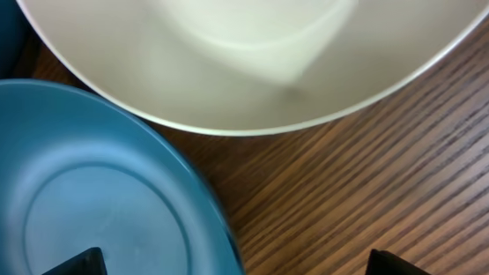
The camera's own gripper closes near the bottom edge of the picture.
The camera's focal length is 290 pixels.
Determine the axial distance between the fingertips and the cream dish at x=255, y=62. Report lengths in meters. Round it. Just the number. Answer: 0.09
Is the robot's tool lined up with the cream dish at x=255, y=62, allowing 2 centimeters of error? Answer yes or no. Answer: No
